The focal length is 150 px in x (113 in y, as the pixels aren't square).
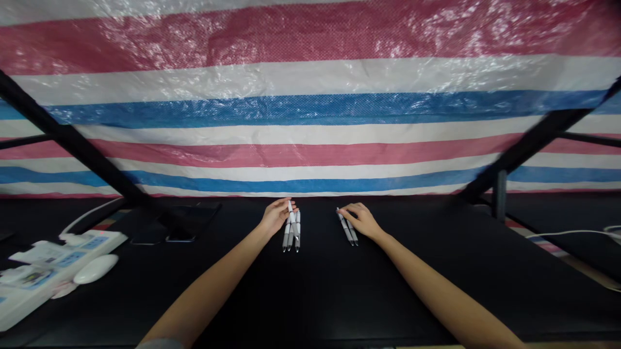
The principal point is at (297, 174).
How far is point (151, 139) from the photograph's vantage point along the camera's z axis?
0.356m

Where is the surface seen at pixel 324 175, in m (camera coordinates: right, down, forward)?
(0.070, 0.003, 0.404)

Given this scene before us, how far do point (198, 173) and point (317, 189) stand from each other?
1.093 feet

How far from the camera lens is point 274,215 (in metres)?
0.393

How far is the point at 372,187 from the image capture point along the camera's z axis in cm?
45.1

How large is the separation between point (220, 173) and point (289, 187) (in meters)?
0.193

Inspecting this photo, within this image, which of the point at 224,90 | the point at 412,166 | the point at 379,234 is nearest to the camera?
the point at 224,90

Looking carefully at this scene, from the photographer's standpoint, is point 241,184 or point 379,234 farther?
point 241,184

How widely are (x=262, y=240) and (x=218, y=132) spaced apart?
1.138 feet

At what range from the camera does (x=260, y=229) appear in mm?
361

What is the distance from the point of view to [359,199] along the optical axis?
54.4cm

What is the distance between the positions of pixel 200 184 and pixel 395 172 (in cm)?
56.4

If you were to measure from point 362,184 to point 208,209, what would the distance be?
1.582ft

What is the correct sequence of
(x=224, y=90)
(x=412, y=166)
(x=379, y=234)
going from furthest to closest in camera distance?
(x=412, y=166)
(x=379, y=234)
(x=224, y=90)

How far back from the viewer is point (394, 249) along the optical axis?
0.310 metres

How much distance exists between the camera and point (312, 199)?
0.543 meters

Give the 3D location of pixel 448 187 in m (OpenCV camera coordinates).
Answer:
(0.509, 0.057, 0.518)

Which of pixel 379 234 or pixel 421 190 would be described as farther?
pixel 421 190

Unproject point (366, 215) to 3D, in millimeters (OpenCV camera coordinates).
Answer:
(170, 134, 383)

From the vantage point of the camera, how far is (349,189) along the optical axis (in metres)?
0.455

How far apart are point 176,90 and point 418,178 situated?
638mm

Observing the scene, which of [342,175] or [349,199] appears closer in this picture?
[342,175]

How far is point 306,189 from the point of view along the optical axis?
453 mm
